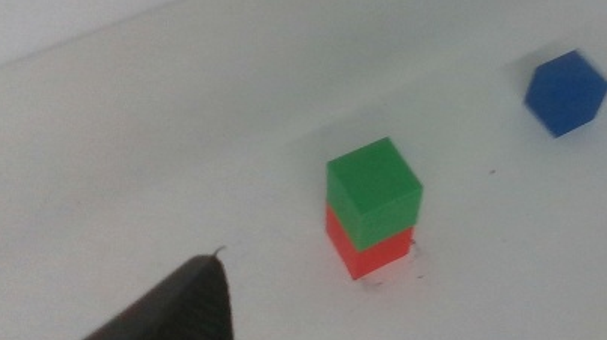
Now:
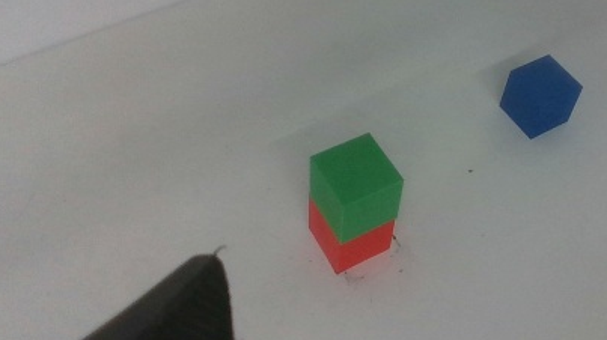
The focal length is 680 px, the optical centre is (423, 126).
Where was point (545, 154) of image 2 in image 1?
[571, 154]
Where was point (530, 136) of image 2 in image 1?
[555, 135]
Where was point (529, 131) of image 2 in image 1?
[554, 130]
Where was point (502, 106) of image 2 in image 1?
[526, 103]
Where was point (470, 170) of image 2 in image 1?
[493, 171]
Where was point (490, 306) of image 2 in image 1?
[511, 316]
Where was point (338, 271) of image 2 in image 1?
[355, 277]
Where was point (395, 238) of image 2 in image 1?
[414, 243]
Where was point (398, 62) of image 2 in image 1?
[419, 55]
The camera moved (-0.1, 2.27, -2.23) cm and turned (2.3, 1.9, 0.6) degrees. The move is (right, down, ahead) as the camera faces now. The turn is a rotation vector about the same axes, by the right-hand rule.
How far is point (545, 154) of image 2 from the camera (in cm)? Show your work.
In image 1: (571, 154)
Lens distortion: small
With the camera's turn undone = (571, 154) rotated by (-2.3, -1.9, -0.6) degrees = (548, 180)
Parallax in y = 180 − 154 = 26 px
Pixels from centre = 180 − 126 = 54 px
Depth = (focal length × move down − pixels from centre × move ahead) ÷ parallax = (680 × 2.27 − 54 × (-2.23)) ÷ 26 = (1543.6 − (-120.42)) ÷ 26 = 1664.02 ÷ 26 = 64.0 cm
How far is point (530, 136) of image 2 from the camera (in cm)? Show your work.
In image 1: (555, 135)
Lens distortion: small
With the camera's turn undone = (555, 135) rotated by (-2.3, -1.9, -0.6) degrees = (532, 161)
Parallax in y = 161 − 136 = 25 px
Pixels from centre = 161 − 126 = 35 px
Depth = (focal length × move down − pixels from centre × move ahead) ÷ parallax = (680 × 2.27 − 35 × (-2.23)) ÷ 25 = (1543.6 − (-78.05)) ÷ 25 = 1621.65 ÷ 25 = 64.9 cm
